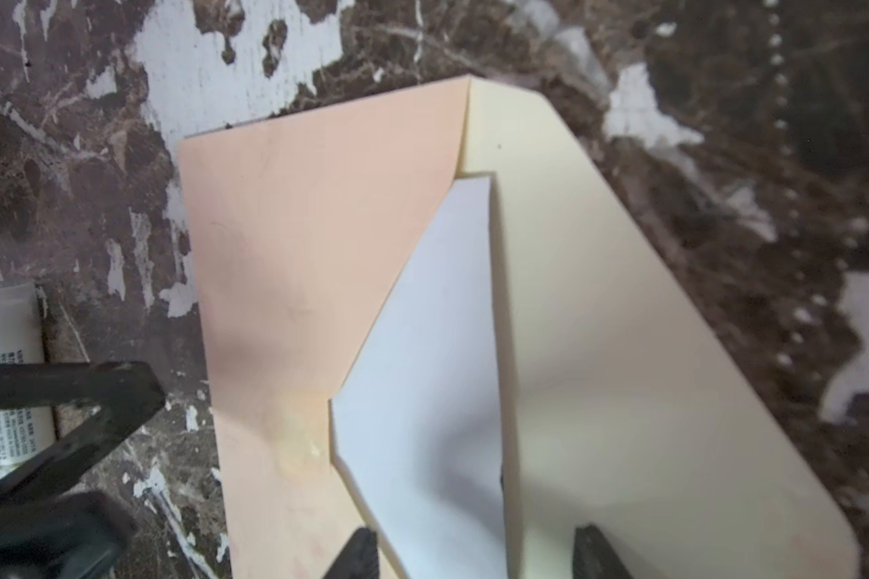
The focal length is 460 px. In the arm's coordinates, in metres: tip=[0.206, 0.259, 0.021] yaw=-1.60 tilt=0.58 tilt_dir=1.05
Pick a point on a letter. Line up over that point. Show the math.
Letter: at (425, 375)
Spot straight below the gripper: (492, 483)
Offset right in the image ≈ -0.019 m
Offset up in the image ≈ 0.020 m
Image right, in the arm's axes = (cos(yaw), sin(yaw)) = (cos(-1.60), sin(-1.60)) = (-0.029, -1.000)
Image up, in the arm's axes = (-sin(yaw), cos(yaw)) = (1.000, -0.029)
Move = offset right × image right + offset up × image up = -0.019 × (-0.029, -1.000) + 0.020 × (1.000, -0.029) = (0.021, 0.018) m
New position = tip + move = (0.206, 0.259) + (0.021, 0.018) = (0.227, 0.277) m
Distance to move = √(0.021² + 0.018²) = 0.028 m
Lined up already (within 0.02 m)? 0.028 ≥ 0.02, so no
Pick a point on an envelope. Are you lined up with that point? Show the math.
Envelope: at (306, 242)
Spot straight below the gripper: (492, 483)
Offset right in the image ≈ -0.060 m
Offset up in the image ≈ 0.047 m
Image right, in the arm's axes = (cos(yaw), sin(yaw)) = (cos(-1.60), sin(-1.60)) = (-0.029, -1.000)
Image up, in the arm's axes = (-sin(yaw), cos(yaw)) = (1.000, -0.029)
Move = offset right × image right + offset up × image up = -0.060 × (-0.029, -1.000) + 0.047 × (1.000, -0.029) = (0.049, 0.059) m
New position = tip + move = (0.206, 0.259) + (0.049, 0.059) = (0.255, 0.318) m
Distance to move = √(0.049² + 0.059²) = 0.077 m
Lined up (within 0.02 m)? 0.077 ≥ 0.02, so no
